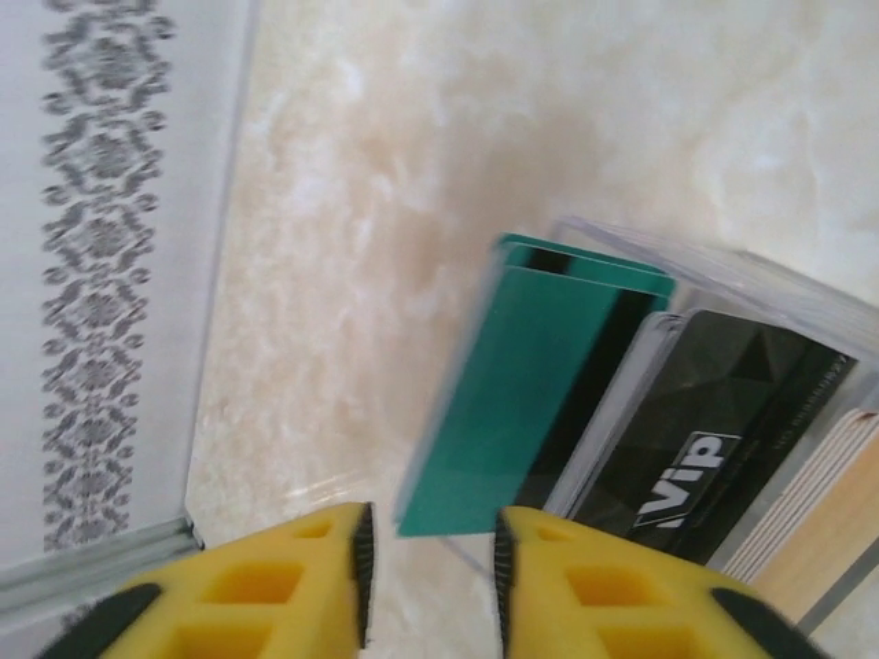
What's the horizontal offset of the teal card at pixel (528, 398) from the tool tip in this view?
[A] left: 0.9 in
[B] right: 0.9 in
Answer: [B] right: 0.9 in
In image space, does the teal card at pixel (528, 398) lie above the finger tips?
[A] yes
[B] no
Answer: [A] yes
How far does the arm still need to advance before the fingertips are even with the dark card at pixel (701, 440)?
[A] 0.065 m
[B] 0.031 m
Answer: [B] 0.031 m
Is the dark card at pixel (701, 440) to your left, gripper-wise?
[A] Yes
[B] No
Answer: [B] No
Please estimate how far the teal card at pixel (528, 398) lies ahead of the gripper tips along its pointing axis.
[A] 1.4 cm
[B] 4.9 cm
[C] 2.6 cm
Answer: [B] 4.9 cm
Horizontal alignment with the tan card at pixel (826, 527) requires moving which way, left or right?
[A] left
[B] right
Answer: [B] right
